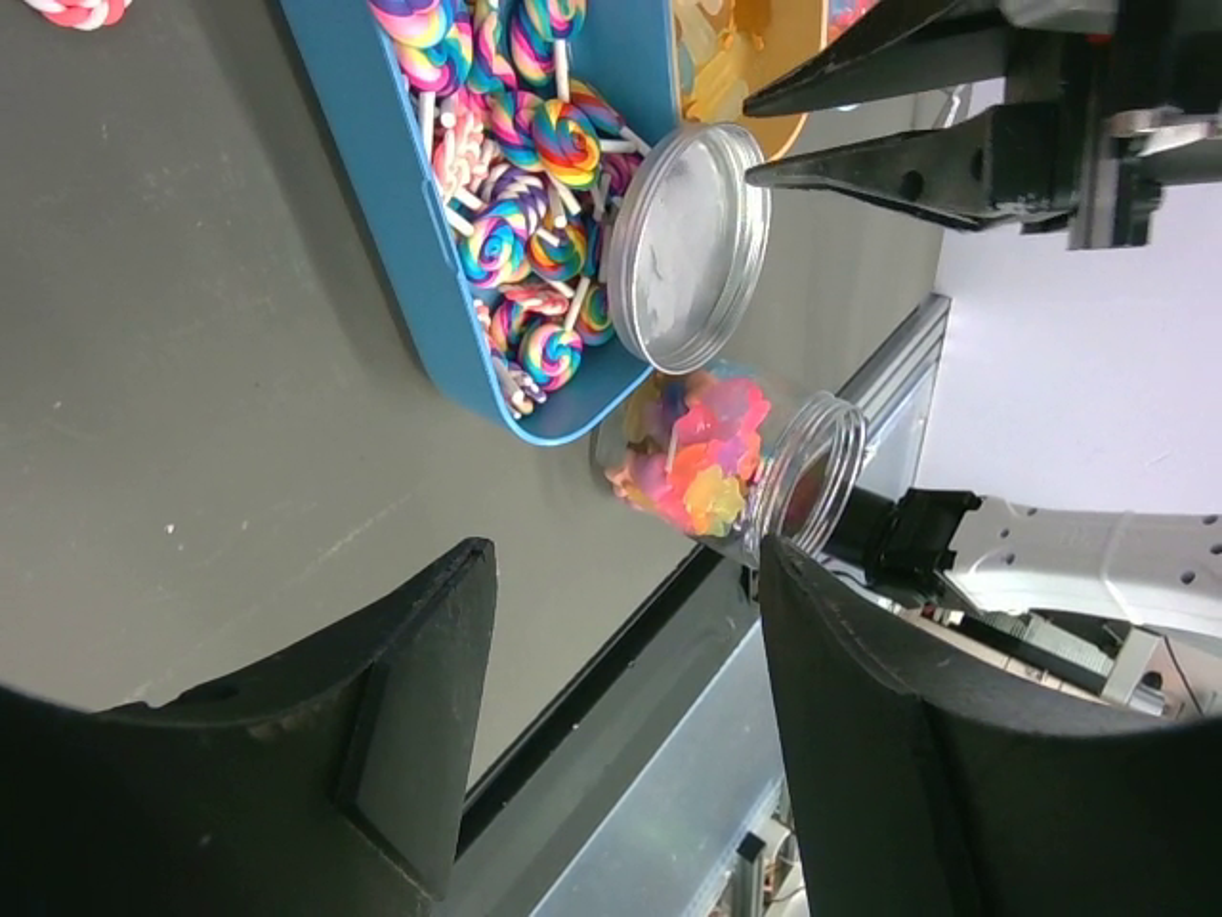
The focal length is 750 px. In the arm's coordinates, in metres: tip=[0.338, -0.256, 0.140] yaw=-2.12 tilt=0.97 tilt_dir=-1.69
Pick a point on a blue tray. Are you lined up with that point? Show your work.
Blue tray: at (621, 48)
Spot straight below the gripper: (290, 399)
Gap right in the image: about 0.117 m
Gap up in the image: about 0.088 m
Image right, in the arm's axes = (cos(yaw), sin(yaw)) = (cos(-2.12), sin(-2.12)) = (-0.522, -0.853)
Image up, in the arm's axes = (-sin(yaw), cos(yaw)) = (0.853, -0.522)
Move = gap right * image right + gap up * image up = 0.117 * (-0.522, -0.853) + 0.088 * (0.853, -0.522) = (0.014, -0.146) m
New position = tip + move = (0.338, -0.256) + (0.014, -0.146) = (0.352, -0.402) m
Distance to move = sqrt(0.014^2 + (-0.146)^2) = 0.147 m
Lined up (within 0.02 m)? 0.147 >= 0.02, so no
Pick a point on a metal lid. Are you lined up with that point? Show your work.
Metal lid: at (690, 237)
Spot straight below the gripper: (290, 399)
Gap right in the image: about 0.132 m
Gap up in the image: about 0.028 m
Image right, in the arm's axes = (cos(yaw), sin(yaw)) = (cos(-2.12), sin(-2.12)) = (-0.522, -0.853)
Image up, in the arm's axes = (-sin(yaw), cos(yaw)) = (0.853, -0.522)
Move = gap right * image right + gap up * image up = 0.132 * (-0.522, -0.853) + 0.028 * (0.853, -0.522) = (-0.045, -0.127) m
New position = tip + move = (0.338, -0.256) + (-0.045, -0.127) = (0.293, -0.383) m
Distance to move = sqrt((-0.045)^2 + (-0.127)^2) = 0.135 m
Lined up (within 0.02 m)? 0.135 >= 0.02, so no
